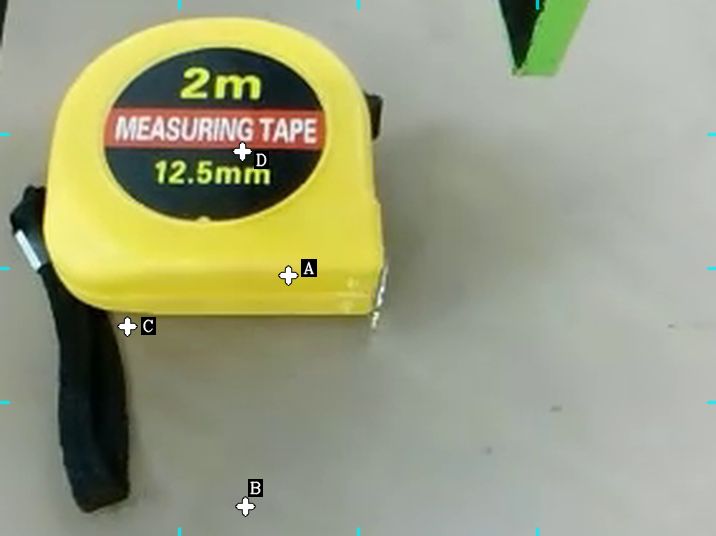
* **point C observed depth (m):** 0.163
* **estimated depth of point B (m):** 0.150
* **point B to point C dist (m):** 0.040
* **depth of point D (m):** 0.150
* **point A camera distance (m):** 0.145
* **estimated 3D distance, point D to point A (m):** 0.023
